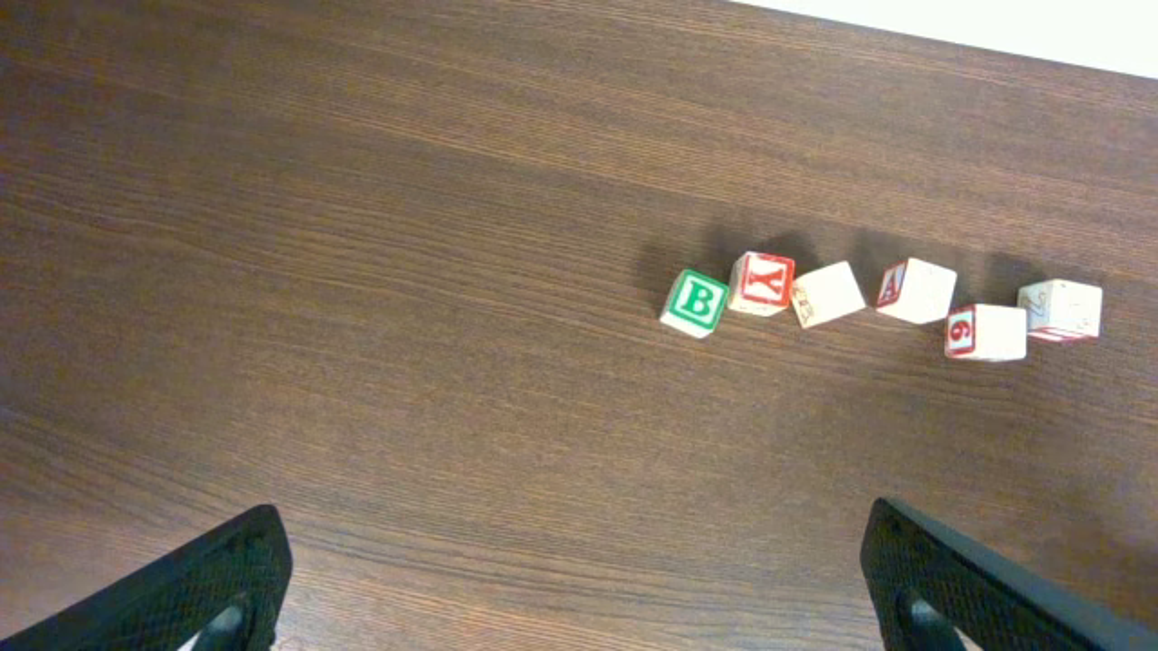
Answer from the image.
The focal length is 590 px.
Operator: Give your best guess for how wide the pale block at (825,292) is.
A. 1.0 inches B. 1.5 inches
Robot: B.
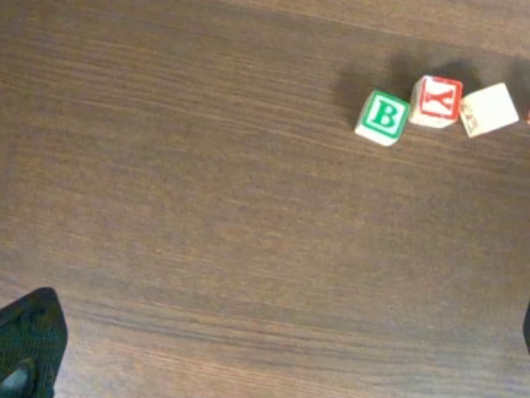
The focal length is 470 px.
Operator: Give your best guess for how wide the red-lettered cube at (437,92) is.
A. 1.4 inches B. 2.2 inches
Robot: A.
